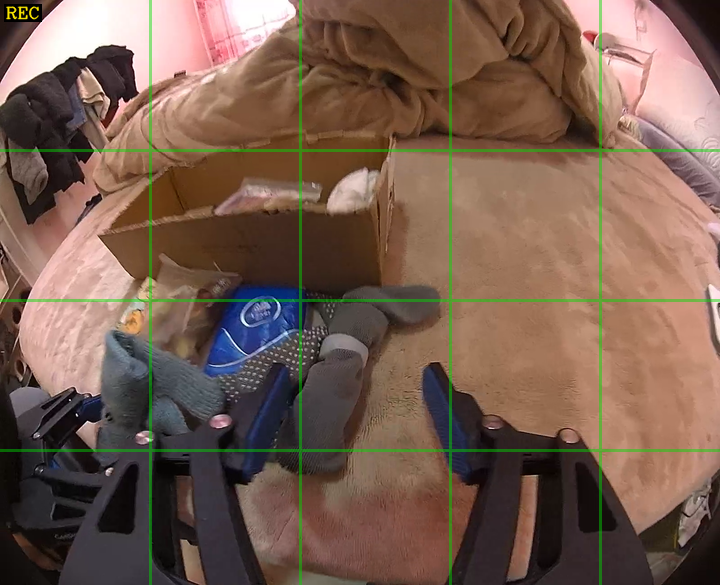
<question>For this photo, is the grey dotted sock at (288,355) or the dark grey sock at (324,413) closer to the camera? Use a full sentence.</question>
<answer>In the comparison between the grey dotted sock at (288,355) and the dark grey sock at (324,413), the closer to the camera is the dark grey sock.</answer>
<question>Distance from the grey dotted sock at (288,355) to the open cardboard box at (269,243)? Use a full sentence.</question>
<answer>The grey dotted sock at (288,355) lies at a distance from the open cardboard box at (269,243) of about 0.062 m.</answer>
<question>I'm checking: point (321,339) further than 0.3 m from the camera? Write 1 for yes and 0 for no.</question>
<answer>0</answer>
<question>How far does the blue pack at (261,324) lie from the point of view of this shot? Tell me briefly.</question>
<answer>The blue pack at (261,324) sits 0.155 m from the camera.</answer>
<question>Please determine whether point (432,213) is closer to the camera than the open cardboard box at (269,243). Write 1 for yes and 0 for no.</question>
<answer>0</answer>
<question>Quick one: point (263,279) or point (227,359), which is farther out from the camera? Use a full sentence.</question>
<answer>Seen from the camera, of point (227,359) and point (263,279) the further one is point (263,279).</answer>
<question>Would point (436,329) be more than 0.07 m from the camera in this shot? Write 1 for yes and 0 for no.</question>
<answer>1</answer>
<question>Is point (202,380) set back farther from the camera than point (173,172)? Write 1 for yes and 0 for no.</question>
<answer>0</answer>
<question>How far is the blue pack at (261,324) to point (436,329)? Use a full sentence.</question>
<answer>Measured in 3D, the distance from the blue pack at (261,324) to point (436,329) is 0.102 m.</answer>
